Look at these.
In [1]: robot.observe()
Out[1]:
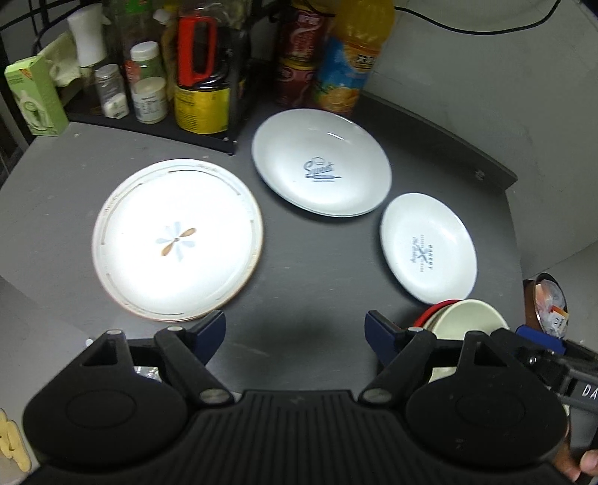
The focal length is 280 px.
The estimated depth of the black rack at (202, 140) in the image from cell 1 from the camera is 36.0 centimetres.
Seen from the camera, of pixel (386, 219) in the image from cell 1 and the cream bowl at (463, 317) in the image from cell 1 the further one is pixel (386, 219) in the image from cell 1.
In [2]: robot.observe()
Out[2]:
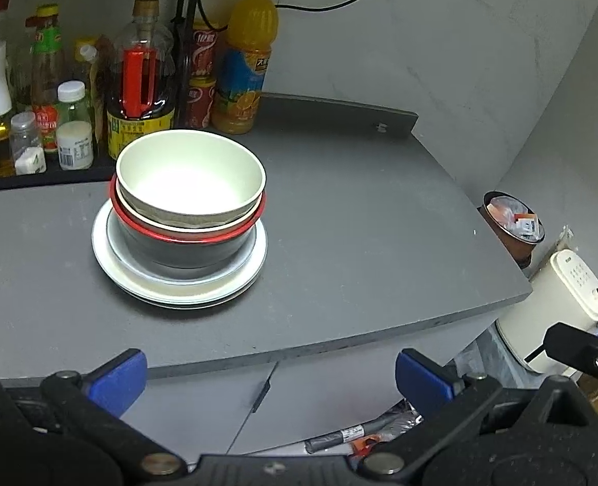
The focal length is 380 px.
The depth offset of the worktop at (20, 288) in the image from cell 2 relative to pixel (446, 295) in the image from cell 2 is -18.4 centimetres.
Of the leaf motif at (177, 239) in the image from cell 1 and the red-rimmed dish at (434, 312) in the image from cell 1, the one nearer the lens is the red-rimmed dish.
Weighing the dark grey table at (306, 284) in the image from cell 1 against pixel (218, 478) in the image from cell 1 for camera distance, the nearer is pixel (218, 478) in the image from cell 1.
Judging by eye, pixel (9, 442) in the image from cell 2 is 4.9 centimetres from the camera.
